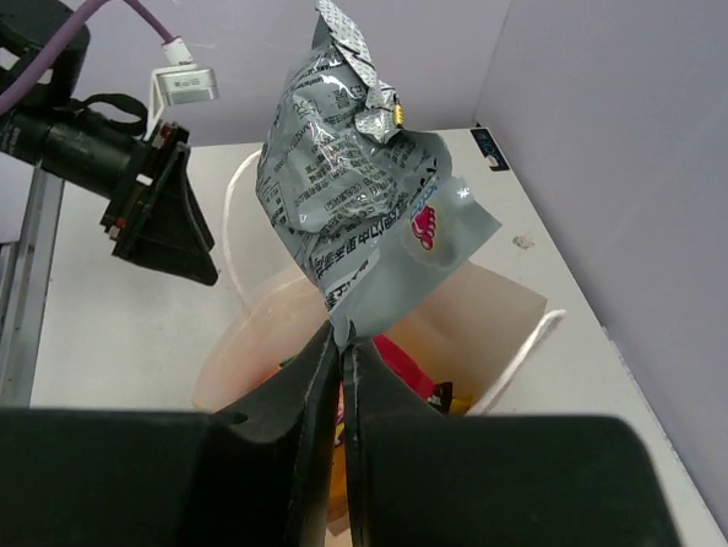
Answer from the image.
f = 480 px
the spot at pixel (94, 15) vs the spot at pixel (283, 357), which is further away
the spot at pixel (94, 15)
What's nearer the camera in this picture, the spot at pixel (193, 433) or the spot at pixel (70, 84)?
the spot at pixel (193, 433)
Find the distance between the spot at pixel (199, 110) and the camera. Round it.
about 30 inches
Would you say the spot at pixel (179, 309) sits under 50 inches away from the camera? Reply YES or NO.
YES
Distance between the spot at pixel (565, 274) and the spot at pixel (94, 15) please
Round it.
about 29 inches
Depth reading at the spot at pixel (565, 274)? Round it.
about 27 inches
